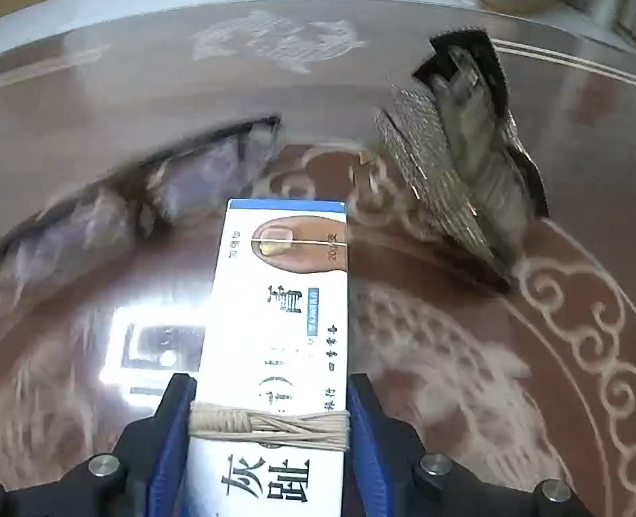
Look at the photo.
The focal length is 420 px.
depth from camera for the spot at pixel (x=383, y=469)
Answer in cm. 7.9 centimetres
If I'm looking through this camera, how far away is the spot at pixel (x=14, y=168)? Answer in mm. 216 millimetres
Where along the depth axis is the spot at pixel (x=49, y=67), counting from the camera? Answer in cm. 30.4 centimetres
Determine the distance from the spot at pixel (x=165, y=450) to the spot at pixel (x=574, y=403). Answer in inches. 5.8 inches
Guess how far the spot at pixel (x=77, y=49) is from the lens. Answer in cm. 32.3 centimetres
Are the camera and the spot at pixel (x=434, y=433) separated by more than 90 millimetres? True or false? true
